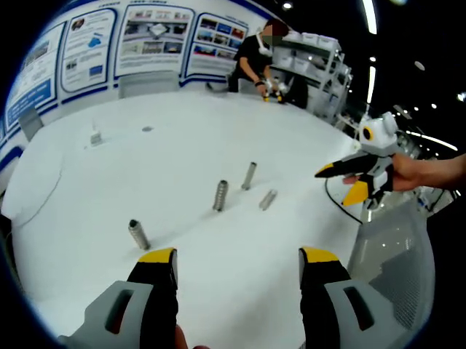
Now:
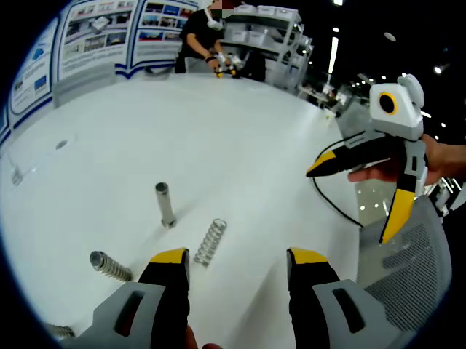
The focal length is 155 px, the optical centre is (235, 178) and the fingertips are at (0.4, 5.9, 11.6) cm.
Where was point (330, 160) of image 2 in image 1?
[330, 168]
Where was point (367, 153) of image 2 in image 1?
[355, 165]
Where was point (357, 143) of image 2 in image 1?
[349, 159]
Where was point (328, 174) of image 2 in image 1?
[327, 177]
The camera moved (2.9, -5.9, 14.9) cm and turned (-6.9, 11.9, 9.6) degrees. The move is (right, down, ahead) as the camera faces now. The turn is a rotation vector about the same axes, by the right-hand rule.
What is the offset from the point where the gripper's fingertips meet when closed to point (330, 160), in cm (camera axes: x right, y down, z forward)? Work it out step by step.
In image 1: (330, 168)
Lens distortion: too large to triangulate
Estimated depth ≈ 16.8 cm
Right of the camera ≈ 12.0 cm
Down from the camera ≈ -2.2 cm
Offset = (right, down, depth) - fingertips = (12.0, -2.2, 16.8) - (0.4, 5.9, 11.6) = (11.6, -8.1, 5.2) cm
Between the fingers? no
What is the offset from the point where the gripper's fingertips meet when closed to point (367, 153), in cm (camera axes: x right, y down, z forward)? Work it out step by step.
In image 1: (355, 165)
Lens distortion: too large to triangulate
Estimated depth ≈ 14.1 cm
Right of the camera ≈ 16.6 cm
Down from the camera ≈ -3.2 cm
Offset = (right, down, depth) - fingertips = (16.6, -3.2, 14.1) - (0.4, 5.9, 11.6) = (16.2, -9.1, 2.5) cm
Between the fingers? no
